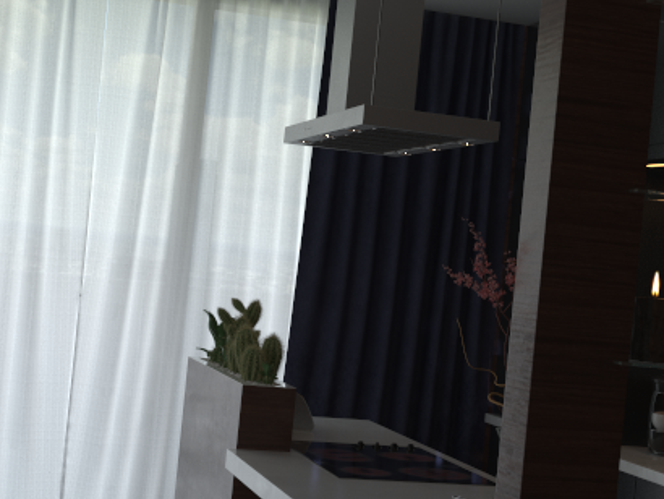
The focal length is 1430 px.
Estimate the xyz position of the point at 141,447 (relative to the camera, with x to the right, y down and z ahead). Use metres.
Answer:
(-0.82, 0.86, 6.23)

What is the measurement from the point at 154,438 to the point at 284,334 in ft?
2.35

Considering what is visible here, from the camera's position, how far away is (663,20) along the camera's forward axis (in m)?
2.55

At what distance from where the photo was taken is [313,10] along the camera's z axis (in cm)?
635

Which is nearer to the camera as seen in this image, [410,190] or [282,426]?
[282,426]

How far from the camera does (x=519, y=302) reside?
8.03ft

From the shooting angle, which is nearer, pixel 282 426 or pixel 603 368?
pixel 603 368

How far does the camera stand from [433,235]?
21.5 ft

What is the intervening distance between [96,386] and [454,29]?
2.25m

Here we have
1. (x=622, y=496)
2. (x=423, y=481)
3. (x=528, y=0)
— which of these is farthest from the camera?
(x=528, y=0)

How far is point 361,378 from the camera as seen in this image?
6457 millimetres

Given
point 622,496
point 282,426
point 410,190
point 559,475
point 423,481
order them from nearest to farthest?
point 559,475 → point 423,481 → point 282,426 → point 622,496 → point 410,190

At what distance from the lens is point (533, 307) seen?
238cm

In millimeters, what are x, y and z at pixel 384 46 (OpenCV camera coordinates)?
(183, -704, 4939)

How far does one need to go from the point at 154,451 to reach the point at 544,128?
13.5ft

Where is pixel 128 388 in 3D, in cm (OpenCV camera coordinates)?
(-87, 59, 619)

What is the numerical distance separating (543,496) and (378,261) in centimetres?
411

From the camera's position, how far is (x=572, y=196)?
2.38 metres

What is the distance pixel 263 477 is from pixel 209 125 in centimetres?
260

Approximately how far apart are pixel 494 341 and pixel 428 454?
6.07 feet

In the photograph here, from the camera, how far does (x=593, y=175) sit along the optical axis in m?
2.39

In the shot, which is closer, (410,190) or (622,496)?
(622,496)

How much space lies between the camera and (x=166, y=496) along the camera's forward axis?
247 inches
